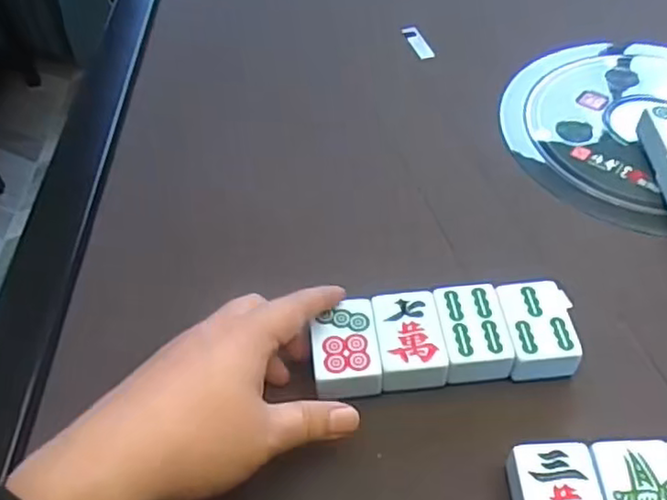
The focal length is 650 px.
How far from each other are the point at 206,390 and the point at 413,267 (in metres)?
0.210

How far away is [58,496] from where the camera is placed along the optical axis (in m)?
0.240

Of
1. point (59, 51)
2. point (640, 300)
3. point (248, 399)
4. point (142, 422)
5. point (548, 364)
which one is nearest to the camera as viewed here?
point (142, 422)

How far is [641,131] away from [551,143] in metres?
0.067

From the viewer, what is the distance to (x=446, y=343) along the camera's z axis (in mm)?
364

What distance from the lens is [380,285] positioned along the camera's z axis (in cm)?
45.6

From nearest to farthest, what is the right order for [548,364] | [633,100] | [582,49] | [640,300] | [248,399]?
[248,399], [548,364], [640,300], [633,100], [582,49]

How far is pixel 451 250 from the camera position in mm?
447

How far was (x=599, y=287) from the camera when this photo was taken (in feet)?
1.373

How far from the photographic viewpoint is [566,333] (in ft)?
1.199

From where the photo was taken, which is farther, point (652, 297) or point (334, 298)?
point (652, 297)

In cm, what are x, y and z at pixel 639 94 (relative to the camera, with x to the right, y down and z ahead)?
(25.1, -12.7, 53.0)

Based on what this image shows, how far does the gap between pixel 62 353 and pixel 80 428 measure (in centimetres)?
14.4

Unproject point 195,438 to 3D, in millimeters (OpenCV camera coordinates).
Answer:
(-58, 80, 273)

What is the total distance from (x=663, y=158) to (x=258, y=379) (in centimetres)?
33.2

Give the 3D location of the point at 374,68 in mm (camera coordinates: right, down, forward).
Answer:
(37, -164, 582)

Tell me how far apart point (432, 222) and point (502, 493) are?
0.639 feet

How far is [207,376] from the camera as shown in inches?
11.36

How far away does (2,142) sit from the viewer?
5.916 ft

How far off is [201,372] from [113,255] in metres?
0.187

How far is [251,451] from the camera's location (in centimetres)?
29.0

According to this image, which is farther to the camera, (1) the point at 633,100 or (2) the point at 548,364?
(1) the point at 633,100
